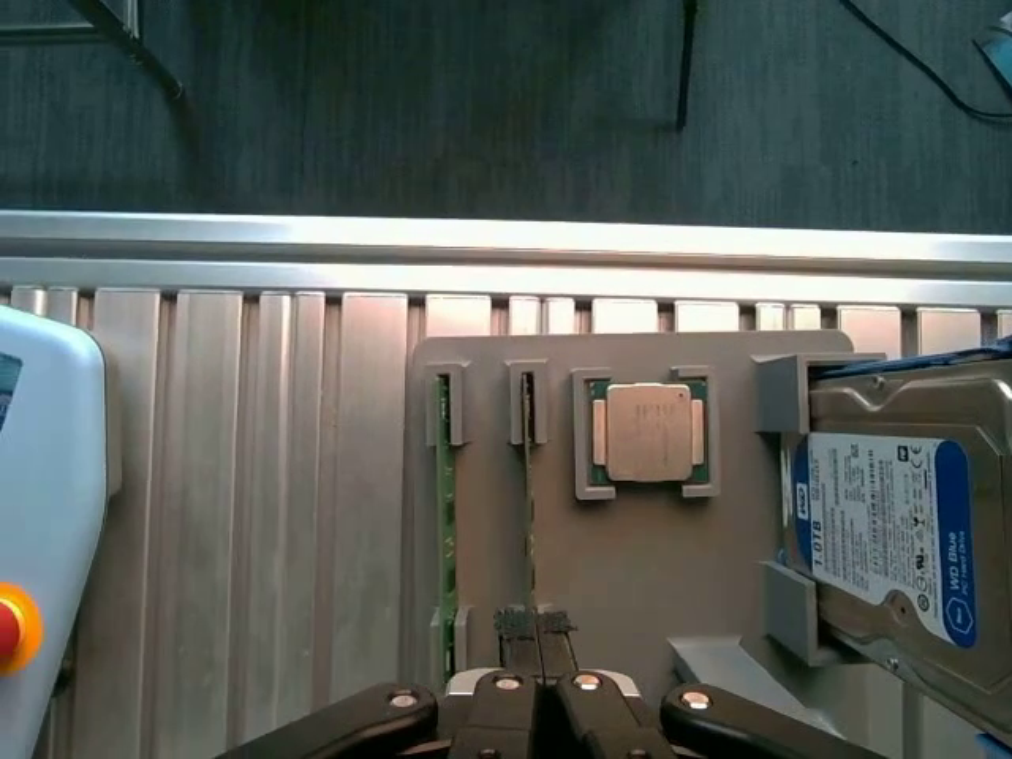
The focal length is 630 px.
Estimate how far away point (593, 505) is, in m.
0.287
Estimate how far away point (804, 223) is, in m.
1.167
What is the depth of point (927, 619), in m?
0.189
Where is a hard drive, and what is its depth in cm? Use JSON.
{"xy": [897, 494], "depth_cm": 20.2}
